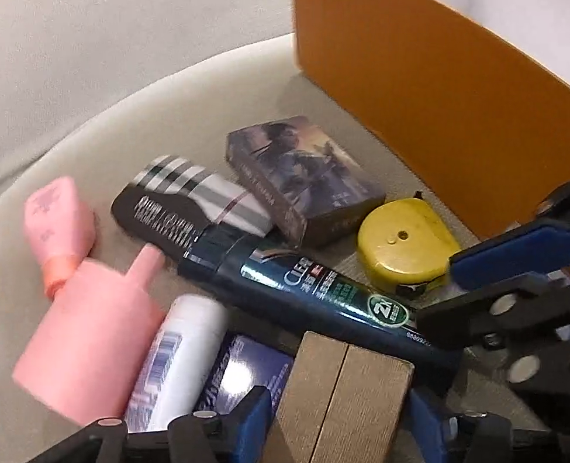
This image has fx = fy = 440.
Camera-to-pixel (302, 292) range?
(A) 28.3 cm (B) 12.3 cm (C) 18.6 cm
=> (C)
What distance is pixel (518, 121) from the camera at?
(A) 16.4 cm (B) 34.1 cm
=> (A)
I'd like the distance from the camera to pixel (95, 112).
(A) 41.5 cm (B) 66.2 cm
=> (A)
how far away is pixel (78, 5) from pixel (95, 112)
(A) 11.7 cm (B) 25.0 cm
=> (A)
